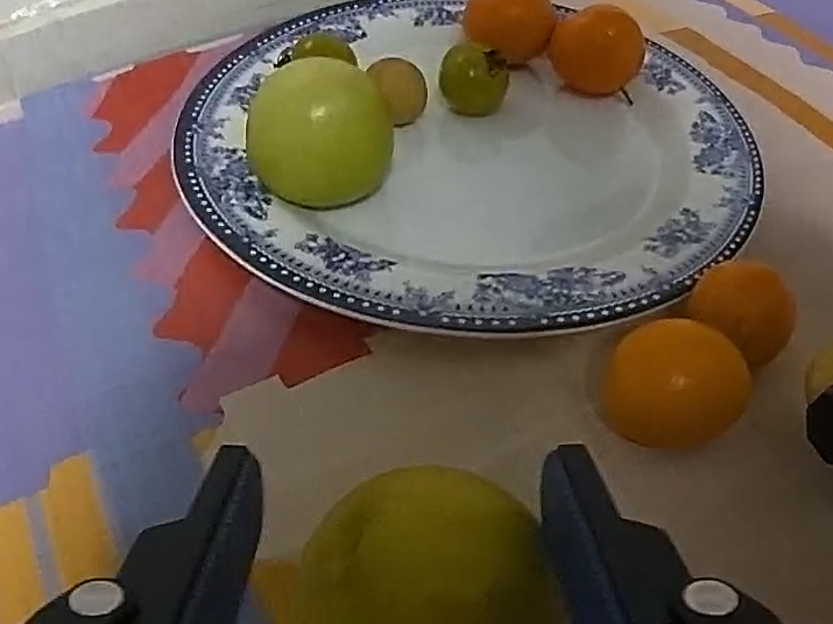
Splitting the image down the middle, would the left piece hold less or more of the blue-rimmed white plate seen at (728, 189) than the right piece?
less
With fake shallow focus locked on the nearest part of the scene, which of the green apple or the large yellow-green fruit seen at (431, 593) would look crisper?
the large yellow-green fruit
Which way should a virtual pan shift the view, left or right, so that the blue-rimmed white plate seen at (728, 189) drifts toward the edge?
left
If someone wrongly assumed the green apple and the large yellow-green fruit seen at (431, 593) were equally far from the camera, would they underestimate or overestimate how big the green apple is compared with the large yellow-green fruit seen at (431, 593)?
underestimate
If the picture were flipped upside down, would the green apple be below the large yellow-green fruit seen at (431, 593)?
yes
